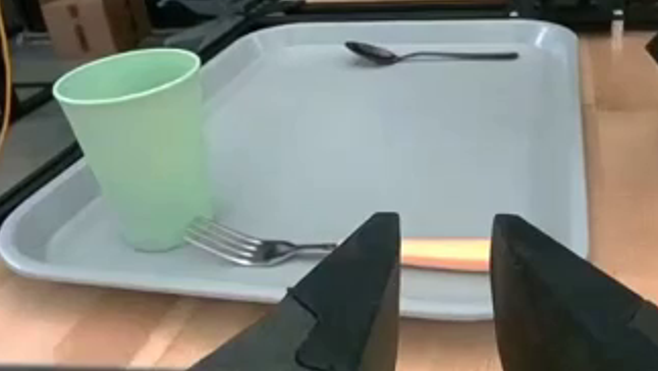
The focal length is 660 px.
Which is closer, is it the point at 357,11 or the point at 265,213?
the point at 265,213

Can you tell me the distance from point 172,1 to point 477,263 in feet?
10.344

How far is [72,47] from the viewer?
3335 millimetres

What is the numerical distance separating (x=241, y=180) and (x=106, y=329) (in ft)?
0.538

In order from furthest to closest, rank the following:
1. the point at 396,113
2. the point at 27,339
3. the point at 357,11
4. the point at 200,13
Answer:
the point at 200,13 > the point at 357,11 > the point at 396,113 > the point at 27,339

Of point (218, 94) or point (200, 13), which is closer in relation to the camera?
point (218, 94)

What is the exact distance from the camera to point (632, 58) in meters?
0.646

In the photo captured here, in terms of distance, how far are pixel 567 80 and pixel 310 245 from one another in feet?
0.954

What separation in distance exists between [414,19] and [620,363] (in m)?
0.759

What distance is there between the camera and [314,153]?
1.799 ft

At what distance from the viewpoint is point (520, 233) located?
95 mm

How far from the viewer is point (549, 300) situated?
0.245 ft

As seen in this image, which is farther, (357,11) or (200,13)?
(200,13)

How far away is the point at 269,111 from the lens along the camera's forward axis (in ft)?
2.074

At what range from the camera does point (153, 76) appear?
0.438m

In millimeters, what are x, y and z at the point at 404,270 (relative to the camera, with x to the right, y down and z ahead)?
(47, 50, 403)

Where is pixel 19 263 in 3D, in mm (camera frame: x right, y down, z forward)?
(-185, 46, 417)

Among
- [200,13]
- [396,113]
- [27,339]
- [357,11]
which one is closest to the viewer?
[27,339]

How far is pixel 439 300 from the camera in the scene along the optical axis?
0.373 m

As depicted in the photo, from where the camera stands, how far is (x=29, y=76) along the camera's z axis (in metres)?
3.215

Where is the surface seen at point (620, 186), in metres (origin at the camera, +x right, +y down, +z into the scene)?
(0.206, 0.001, 0.452)

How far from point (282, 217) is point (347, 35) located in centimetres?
33.0

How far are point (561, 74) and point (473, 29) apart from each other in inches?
5.06
